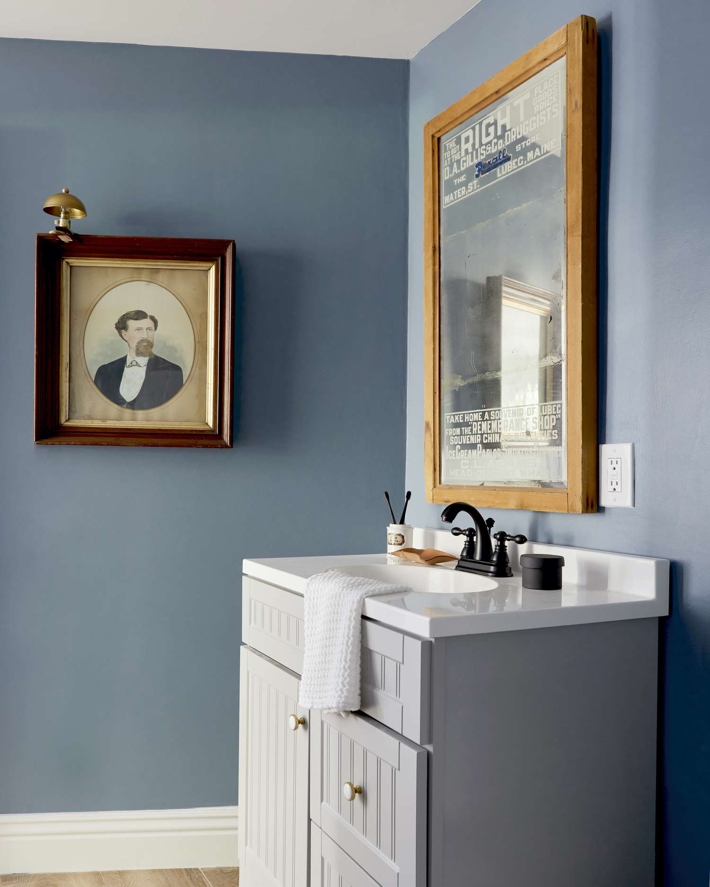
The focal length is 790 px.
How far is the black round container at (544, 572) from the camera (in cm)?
144.0
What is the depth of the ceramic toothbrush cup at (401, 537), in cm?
208.8
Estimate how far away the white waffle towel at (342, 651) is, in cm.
139.0
